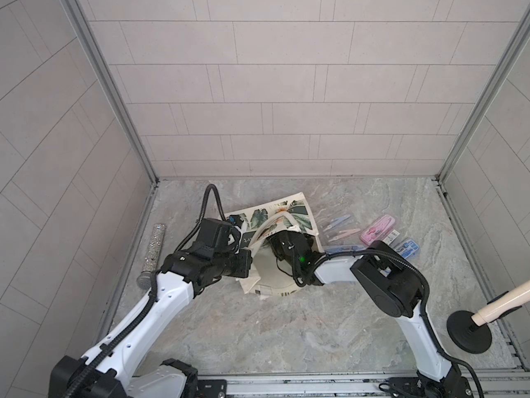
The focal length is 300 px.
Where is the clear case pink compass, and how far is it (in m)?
(342, 234), 1.034 m
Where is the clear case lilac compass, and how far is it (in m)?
(333, 222), 1.065 m
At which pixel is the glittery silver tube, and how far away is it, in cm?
(156, 242), 97.2 cm
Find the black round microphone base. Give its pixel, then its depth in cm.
(463, 332), 81.0 cm
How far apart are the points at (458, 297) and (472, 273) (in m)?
0.115
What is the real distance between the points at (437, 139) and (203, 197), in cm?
89.2
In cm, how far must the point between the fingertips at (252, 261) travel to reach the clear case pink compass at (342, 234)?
36.3
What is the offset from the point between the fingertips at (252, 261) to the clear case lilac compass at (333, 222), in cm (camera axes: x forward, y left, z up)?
25.7, -25.5, 8.5
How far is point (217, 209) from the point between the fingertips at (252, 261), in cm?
18.4
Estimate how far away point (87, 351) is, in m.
0.414
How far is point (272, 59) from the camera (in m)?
0.893
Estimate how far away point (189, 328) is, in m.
0.836
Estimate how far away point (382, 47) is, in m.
0.871
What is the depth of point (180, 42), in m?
0.859
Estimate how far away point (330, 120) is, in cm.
105.5
